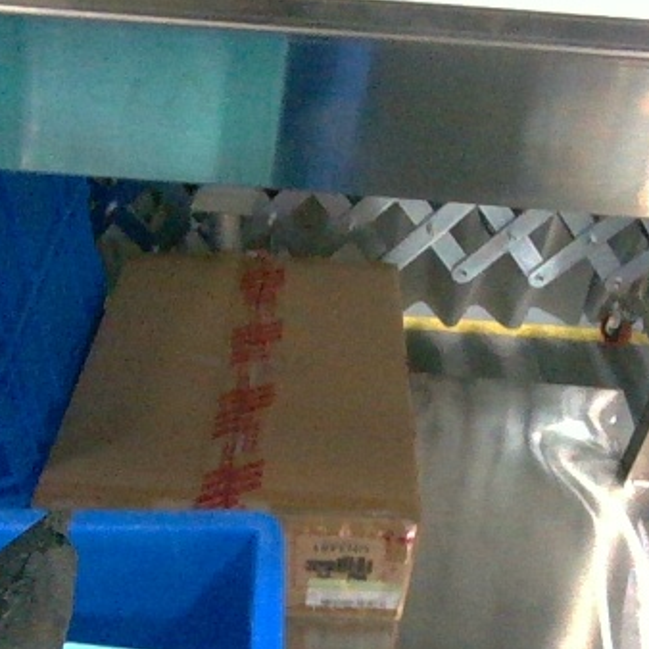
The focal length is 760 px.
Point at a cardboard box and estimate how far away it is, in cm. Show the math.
Location: (242, 383)
Opposite edges: (66, 417), (412, 444)
Size in pixels = sqrt((412 - 66)^2 + (444 - 417)^2) = 347 px
True size: about 37.1 cm
Depth = focal length * true size / size in pixels = 760 * 37.1 / 347 = 81.3 cm
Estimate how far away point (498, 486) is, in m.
0.995
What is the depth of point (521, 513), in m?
0.964
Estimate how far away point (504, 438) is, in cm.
105.7
